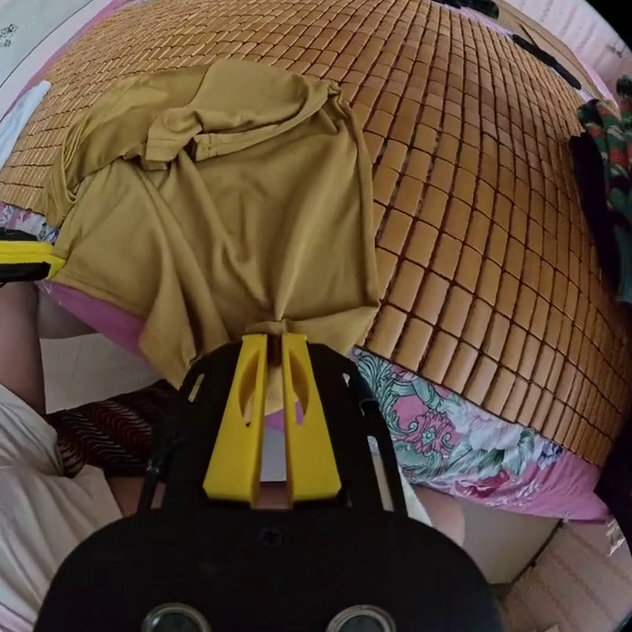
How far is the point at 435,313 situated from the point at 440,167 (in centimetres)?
14.3

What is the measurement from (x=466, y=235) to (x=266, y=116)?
21.0cm

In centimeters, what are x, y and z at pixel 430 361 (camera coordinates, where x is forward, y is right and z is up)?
(19.7, 9.4, -3.5)

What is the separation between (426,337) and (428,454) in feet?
0.34

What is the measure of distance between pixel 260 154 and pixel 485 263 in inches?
8.81

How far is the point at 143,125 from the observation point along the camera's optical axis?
0.17 m

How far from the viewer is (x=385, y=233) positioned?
0.676 feet

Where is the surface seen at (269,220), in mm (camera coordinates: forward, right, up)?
(201, -36, 79)

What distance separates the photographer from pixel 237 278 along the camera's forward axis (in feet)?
0.64

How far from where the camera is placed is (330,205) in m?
0.20

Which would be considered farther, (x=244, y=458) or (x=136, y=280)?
(x=136, y=280)

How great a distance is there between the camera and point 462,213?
0.21m

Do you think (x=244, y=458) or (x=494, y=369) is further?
(x=494, y=369)

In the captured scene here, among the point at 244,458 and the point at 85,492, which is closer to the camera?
the point at 244,458

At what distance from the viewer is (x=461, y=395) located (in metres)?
0.20

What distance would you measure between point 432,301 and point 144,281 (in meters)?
0.25

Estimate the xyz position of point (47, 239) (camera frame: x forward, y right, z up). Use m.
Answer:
(0.198, -0.331, 0.108)

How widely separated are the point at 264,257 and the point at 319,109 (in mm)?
166

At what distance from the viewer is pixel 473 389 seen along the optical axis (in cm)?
19.7

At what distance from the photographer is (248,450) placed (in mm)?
64

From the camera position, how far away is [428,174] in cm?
21.4
